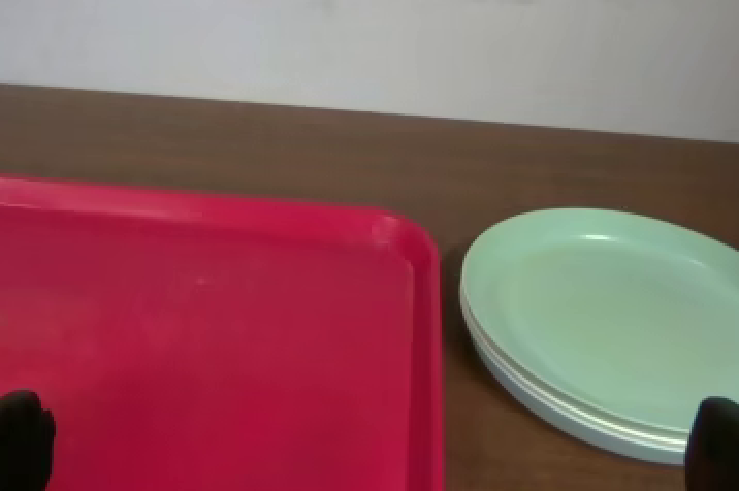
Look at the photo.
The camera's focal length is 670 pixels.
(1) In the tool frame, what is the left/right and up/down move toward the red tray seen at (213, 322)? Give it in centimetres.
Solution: 8.4 cm left; 14.7 cm down
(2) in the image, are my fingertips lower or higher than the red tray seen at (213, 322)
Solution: lower
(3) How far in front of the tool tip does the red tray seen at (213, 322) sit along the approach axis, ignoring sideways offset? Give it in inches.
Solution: approx. 8.9 in
